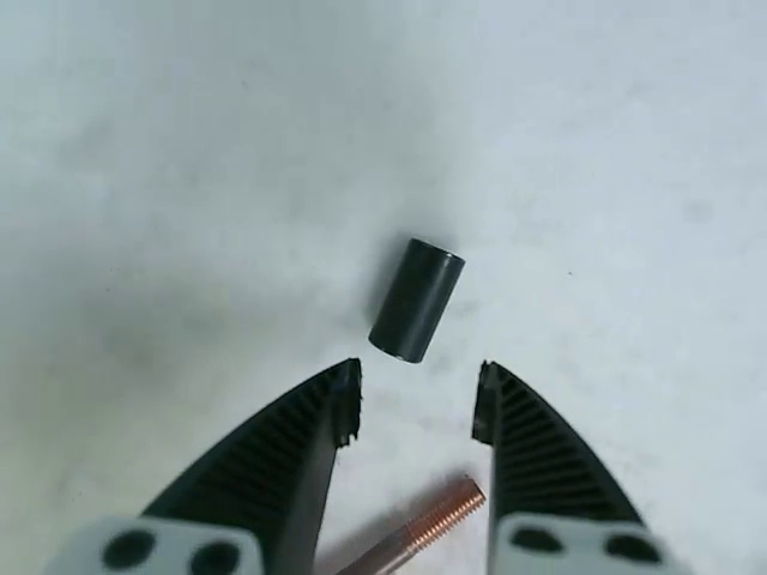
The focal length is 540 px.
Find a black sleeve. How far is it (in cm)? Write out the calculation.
Pixel: (417, 300)
Edges: (390, 355), (438, 248)
Size in the image = sqrt((438 - 390)^2 + (355 - 248)^2) = 117 px
Physical size ≈ 3.3 cm
Depth = focal length * physical size / size in the image = 540 * 3.3 / 117 = 15.2 cm
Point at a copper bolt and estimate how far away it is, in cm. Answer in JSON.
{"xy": [420, 534], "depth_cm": 16.9}
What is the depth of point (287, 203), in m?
0.159
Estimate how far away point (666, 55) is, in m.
0.159
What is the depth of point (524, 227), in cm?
16.2
